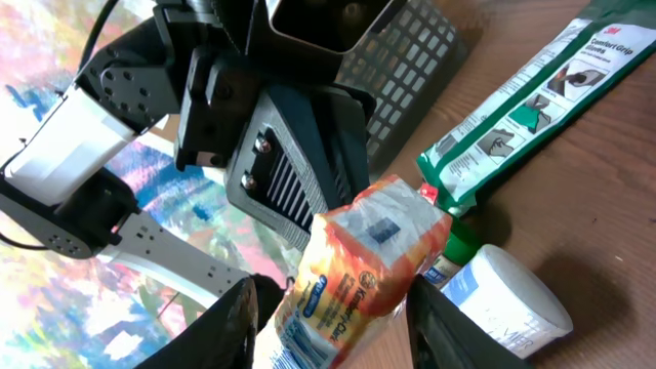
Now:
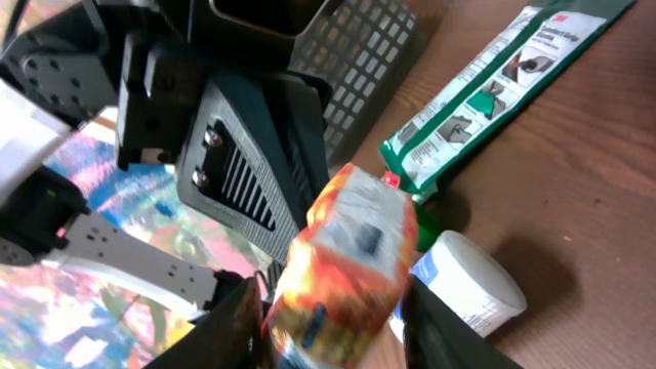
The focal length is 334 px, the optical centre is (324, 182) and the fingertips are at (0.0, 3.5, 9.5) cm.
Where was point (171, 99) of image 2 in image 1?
[228, 108]
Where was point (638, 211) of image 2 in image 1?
out of view
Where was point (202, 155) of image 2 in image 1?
[251, 160]
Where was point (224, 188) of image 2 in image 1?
[270, 192]
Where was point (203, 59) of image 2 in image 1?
[259, 72]
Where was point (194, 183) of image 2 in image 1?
[242, 186]
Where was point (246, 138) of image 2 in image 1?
[293, 146]
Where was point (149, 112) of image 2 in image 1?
[207, 118]
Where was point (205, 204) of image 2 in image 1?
[251, 206]
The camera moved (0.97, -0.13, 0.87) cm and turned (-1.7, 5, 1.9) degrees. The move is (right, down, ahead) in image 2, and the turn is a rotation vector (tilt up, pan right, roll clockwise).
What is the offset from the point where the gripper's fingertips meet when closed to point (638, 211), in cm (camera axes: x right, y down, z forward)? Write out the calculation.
Same point in image 1: out of view, so can't triangulate
Estimated depth ~ 22.8 cm
Right of the camera ~ 21.7 cm
Down from the camera ~ 2.0 cm
From the fingertips = (right, down, depth) - fingertips = (21.7, 2.0, 22.8) - (0.0, 3.5, 9.5) = (21.7, -1.5, 13.3) cm
Between the fingers? no
